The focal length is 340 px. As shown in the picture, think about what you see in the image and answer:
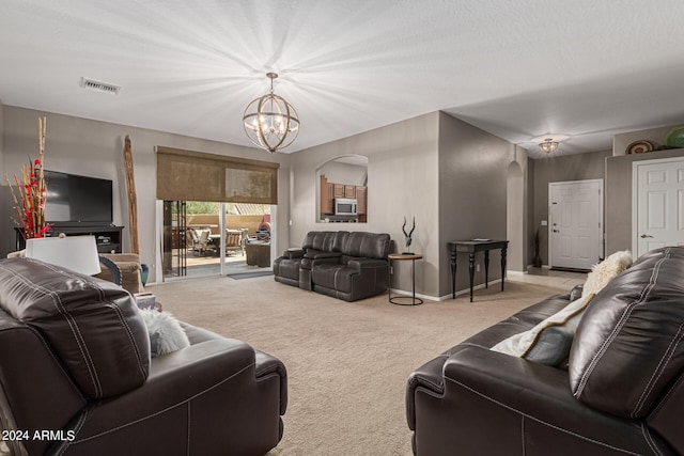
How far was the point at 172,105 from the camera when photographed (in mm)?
4484

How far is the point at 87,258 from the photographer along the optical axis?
1872 millimetres

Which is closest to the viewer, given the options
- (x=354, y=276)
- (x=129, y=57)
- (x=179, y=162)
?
(x=129, y=57)

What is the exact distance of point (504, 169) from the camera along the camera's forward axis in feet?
20.5

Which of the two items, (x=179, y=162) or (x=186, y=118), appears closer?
(x=186, y=118)

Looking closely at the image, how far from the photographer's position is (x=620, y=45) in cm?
293

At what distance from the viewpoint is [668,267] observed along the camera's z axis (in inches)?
44.9

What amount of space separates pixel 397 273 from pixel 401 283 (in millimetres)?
164

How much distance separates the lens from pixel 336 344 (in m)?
3.02

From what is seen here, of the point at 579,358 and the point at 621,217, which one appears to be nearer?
the point at 579,358

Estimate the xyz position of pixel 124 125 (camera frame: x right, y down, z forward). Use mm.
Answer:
(-3452, -1628, 5398)

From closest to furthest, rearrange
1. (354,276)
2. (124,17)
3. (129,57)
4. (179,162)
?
(124,17), (129,57), (354,276), (179,162)

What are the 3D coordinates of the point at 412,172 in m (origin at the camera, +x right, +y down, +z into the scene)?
(1.05, -0.83, 5.11)

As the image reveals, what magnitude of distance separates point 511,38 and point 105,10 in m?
3.14

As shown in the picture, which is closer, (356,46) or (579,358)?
(579,358)

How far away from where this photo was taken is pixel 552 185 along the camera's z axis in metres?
7.73

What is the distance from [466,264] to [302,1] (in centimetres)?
418

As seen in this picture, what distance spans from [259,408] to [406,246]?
3.86 meters

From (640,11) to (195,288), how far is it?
6000mm

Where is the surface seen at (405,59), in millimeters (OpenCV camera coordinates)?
(596, -1581, 3186)

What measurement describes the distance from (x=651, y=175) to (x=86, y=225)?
27.1ft

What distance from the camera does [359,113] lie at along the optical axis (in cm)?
486

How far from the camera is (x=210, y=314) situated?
3979mm
